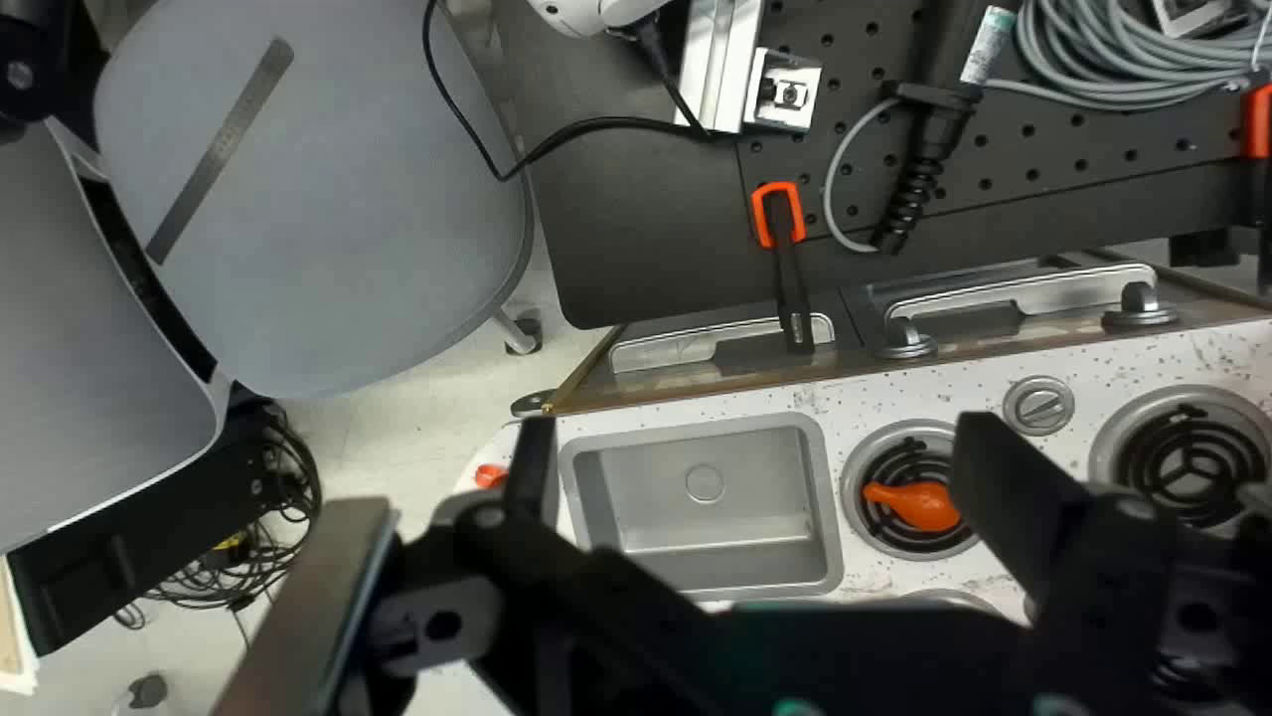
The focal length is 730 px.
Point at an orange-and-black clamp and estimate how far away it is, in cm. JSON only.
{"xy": [775, 200], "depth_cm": 44.4}
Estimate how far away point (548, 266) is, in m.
1.248
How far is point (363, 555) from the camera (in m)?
0.101
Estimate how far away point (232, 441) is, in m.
1.323
